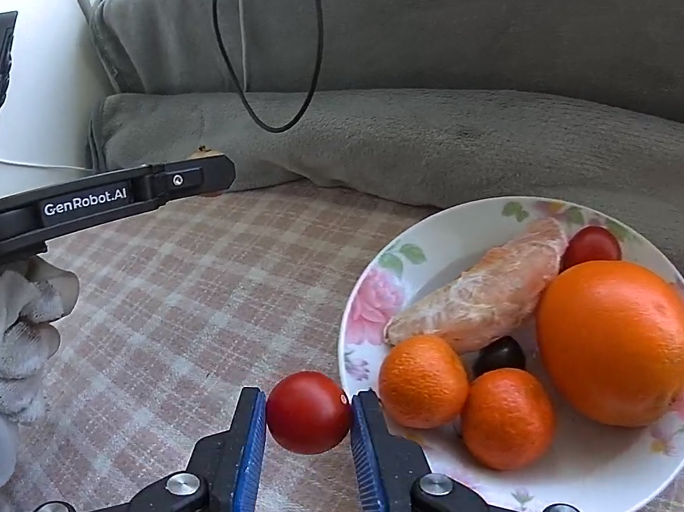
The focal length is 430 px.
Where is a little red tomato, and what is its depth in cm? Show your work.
Location: (305, 408)
Edge pixels: (308, 371), (308, 454)
Size in the image = 454 - 371 = 83 px
Actual size ≈ 2.4 cm
Depth = focal length × actual size / size in the image = 430 × 2.4 / 83 = 12.4 cm
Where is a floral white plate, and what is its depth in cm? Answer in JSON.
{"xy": [597, 469], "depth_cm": 13.1}
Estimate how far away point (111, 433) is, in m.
0.23
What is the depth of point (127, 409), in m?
0.24
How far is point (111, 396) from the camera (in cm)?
24.9
